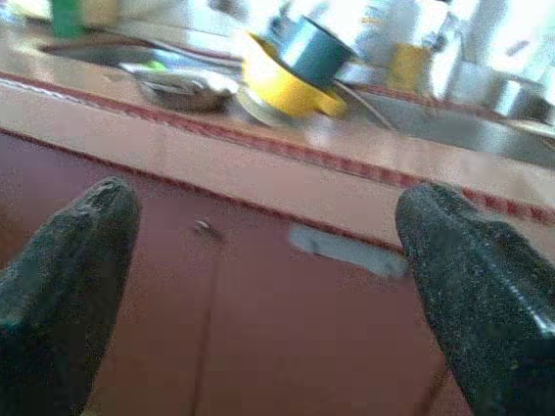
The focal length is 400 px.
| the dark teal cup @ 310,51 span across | 6.9 centimeters |
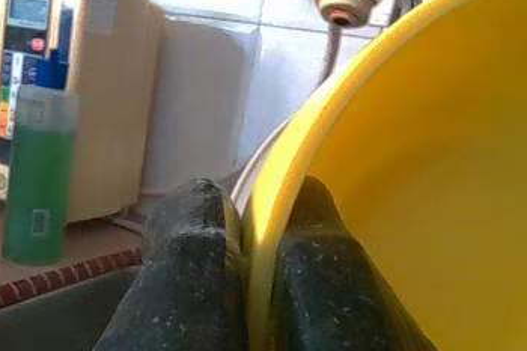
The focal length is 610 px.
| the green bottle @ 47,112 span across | 5.5 centimeters |
